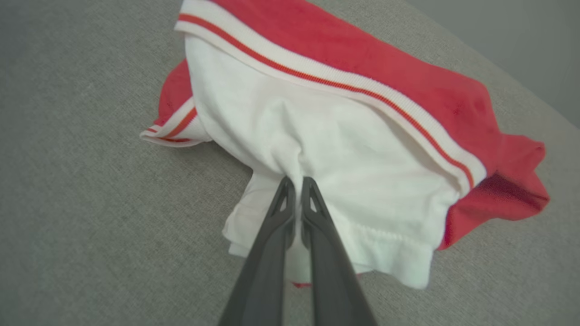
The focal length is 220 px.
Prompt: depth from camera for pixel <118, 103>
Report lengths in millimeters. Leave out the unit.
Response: 159

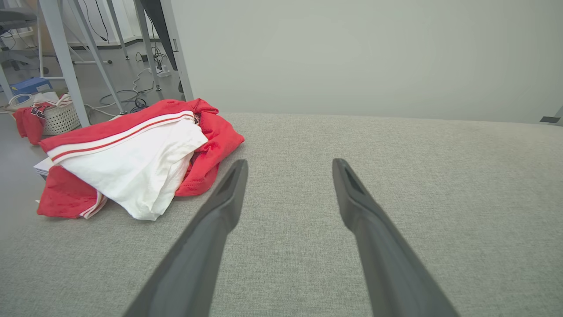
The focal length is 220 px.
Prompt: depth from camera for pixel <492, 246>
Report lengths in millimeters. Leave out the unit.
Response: 209

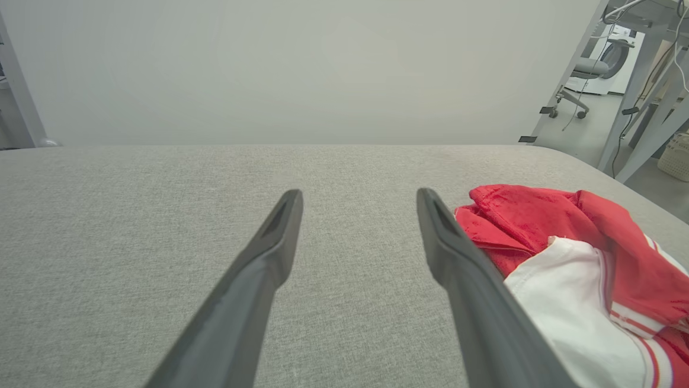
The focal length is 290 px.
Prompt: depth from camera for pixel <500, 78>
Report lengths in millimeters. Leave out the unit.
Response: 702

